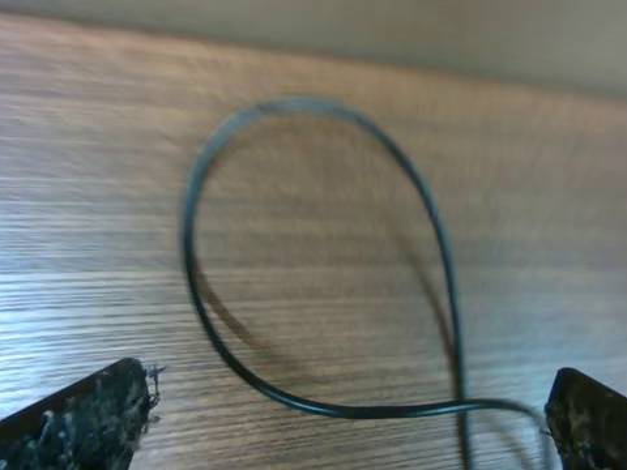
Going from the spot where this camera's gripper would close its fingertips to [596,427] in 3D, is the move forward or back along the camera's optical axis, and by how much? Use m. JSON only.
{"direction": "back", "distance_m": 0.021}

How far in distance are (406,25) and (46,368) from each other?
0.634ft

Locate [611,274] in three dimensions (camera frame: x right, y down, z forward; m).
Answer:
(0.154, 0.021, 0.204)

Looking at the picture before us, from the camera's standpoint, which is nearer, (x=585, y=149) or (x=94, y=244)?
(x=94, y=244)

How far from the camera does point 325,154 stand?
0.619ft

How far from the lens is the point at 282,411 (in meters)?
0.162

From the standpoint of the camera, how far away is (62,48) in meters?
0.178

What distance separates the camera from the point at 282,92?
7.55 inches

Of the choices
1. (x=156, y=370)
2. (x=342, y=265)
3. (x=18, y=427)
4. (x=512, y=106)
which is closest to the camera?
(x=18, y=427)

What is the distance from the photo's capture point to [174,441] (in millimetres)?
154

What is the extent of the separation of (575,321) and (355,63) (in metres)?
0.165

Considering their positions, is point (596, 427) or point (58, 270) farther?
point (58, 270)

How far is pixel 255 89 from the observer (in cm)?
19.0

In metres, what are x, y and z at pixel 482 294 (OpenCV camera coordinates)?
(0.078, 0.027, 0.188)

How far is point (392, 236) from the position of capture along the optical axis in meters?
0.186

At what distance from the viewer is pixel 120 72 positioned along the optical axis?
180mm

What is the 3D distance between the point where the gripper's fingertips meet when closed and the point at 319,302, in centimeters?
8.0

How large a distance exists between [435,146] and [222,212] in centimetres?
10.4

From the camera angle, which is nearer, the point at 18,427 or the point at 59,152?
the point at 18,427

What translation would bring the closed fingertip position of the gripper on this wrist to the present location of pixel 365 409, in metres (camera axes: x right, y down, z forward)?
(0.012, 0.036, 0.072)

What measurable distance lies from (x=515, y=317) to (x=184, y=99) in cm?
17.5

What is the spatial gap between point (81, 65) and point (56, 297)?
0.092 metres

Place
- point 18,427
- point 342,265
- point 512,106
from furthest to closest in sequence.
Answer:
point 512,106 > point 342,265 > point 18,427

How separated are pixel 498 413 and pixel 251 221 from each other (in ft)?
0.441

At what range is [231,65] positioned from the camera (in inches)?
7.49

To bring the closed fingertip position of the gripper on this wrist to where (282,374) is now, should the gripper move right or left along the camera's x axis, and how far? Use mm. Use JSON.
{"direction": "left", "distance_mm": 20}

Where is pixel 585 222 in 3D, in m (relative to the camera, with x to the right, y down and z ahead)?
(0.142, -0.006, 0.208)
